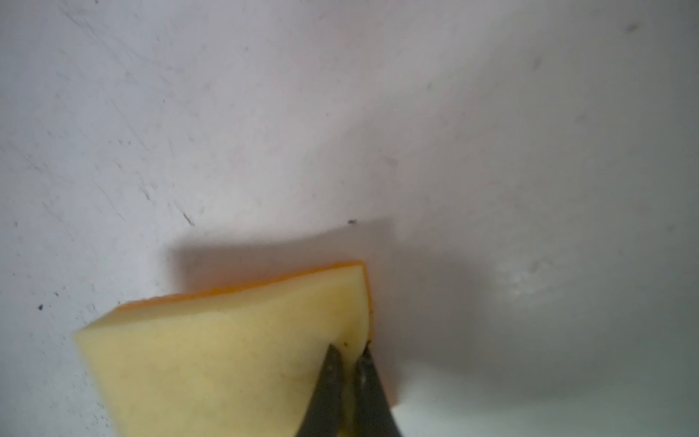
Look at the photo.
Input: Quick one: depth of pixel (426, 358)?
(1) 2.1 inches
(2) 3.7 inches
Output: (2)
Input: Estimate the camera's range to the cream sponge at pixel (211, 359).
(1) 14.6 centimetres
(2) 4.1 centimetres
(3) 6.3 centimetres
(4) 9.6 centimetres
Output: (4)
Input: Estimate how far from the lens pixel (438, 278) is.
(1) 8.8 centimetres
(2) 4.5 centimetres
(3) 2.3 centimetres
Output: (1)
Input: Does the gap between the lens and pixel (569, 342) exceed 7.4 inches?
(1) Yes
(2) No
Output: (2)
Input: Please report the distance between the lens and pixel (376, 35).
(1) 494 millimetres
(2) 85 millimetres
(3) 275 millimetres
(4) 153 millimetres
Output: (2)
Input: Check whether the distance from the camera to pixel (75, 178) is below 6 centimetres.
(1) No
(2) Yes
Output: (1)
